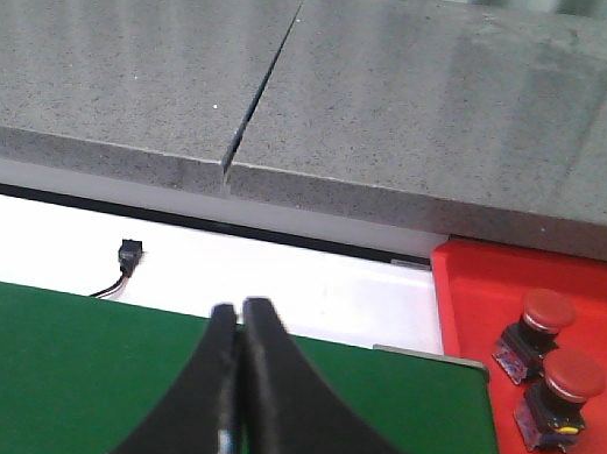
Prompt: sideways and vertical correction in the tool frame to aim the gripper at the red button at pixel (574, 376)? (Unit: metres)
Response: right 0.222 m, then down 0.183 m

